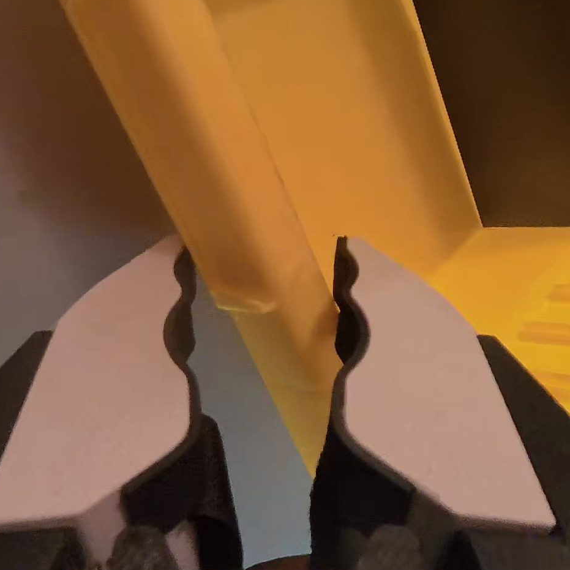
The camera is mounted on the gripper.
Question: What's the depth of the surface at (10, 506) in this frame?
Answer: Maybe 63 mm.

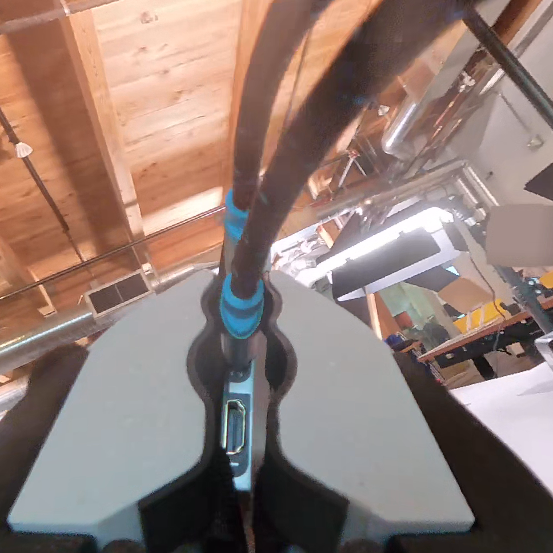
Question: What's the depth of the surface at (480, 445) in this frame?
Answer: Maybe 77 mm.

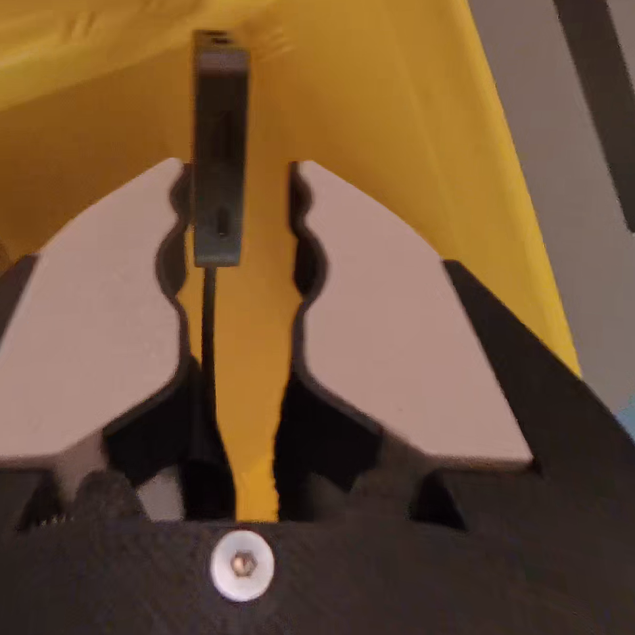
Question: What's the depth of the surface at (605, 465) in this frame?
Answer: Maybe 74 mm.

